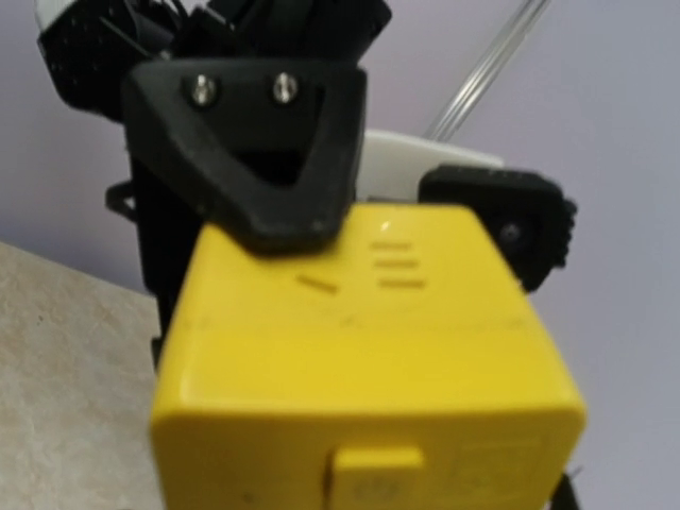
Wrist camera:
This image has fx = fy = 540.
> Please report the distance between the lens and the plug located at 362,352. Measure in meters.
approximately 0.07 m
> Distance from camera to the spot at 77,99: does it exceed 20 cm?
yes
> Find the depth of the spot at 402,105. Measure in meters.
approximately 0.92 m
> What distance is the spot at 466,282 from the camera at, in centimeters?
approximately 9 cm
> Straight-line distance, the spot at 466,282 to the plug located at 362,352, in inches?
approximately 1 in
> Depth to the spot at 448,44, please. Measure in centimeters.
approximately 89 cm
